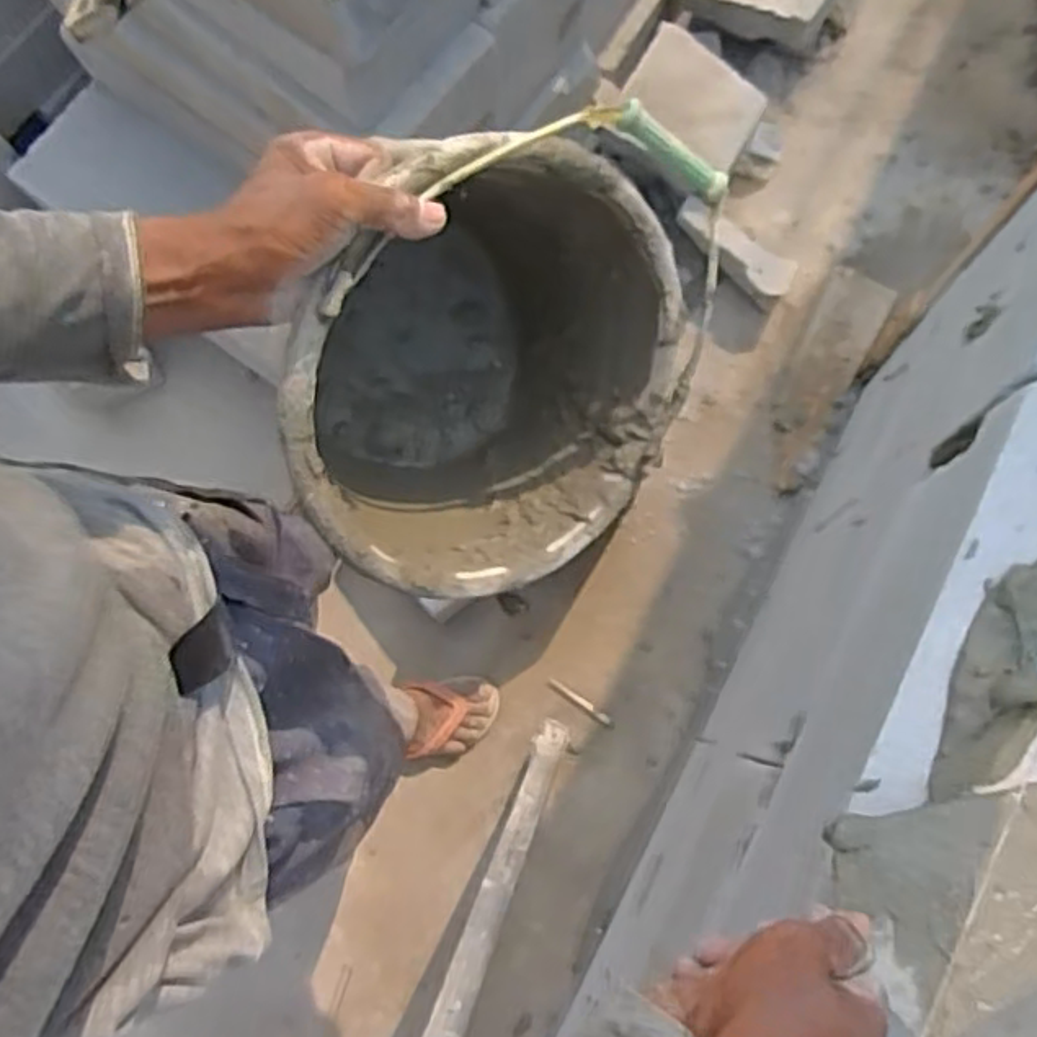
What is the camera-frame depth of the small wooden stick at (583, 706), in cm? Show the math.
Edge pixels: (549, 680), (612, 726)
True size parallel to the image plane ≈ 11.4 cm
Apparent size = √((612 - 549)² + (726 - 680)²) = 78 px
Focal length ≈ 930 px
Distance from the camera = focal length · true size / apparent size = 930 · 11.4 / 78 = 135.9 cm
